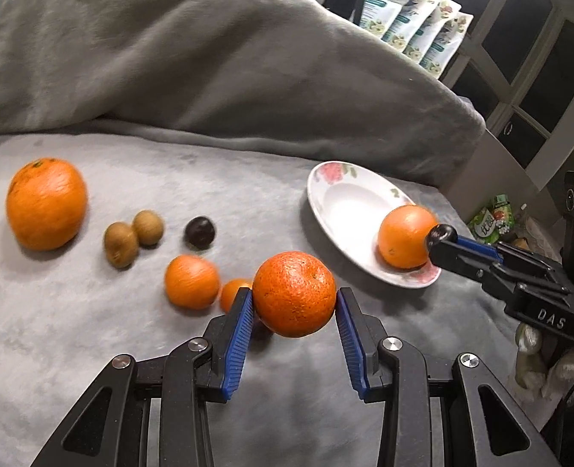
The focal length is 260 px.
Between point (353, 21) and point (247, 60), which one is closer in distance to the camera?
point (247, 60)

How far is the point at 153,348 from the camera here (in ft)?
0.444

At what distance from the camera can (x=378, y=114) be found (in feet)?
1.103

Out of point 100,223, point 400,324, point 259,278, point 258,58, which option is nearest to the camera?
point 259,278

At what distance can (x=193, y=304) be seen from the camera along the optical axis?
5.87 inches

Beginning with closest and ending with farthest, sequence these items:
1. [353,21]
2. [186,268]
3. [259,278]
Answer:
[259,278] < [186,268] < [353,21]

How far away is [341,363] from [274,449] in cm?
8.0

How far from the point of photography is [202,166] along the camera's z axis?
26.0 cm

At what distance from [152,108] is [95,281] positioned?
8.12 inches

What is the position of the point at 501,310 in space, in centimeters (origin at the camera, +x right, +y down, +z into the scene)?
(32.7, 12.2, 29.2)

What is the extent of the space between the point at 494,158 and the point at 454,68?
0.994 meters

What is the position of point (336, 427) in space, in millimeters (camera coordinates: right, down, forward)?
(31, 128, 136)

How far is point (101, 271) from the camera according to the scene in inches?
5.91

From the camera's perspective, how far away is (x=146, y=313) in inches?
5.84

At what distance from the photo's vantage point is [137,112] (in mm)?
244

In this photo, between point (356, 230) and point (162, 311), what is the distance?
0.216 metres

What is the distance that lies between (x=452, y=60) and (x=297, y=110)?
1441mm

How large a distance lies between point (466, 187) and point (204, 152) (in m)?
0.650

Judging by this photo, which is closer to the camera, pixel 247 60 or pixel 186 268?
pixel 186 268

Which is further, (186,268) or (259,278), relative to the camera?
(186,268)

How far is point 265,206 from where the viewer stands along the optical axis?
0.257 m

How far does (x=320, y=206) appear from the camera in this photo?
0.255 meters

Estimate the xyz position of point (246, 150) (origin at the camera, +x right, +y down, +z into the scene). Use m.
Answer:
(-0.052, -0.106, 0.320)
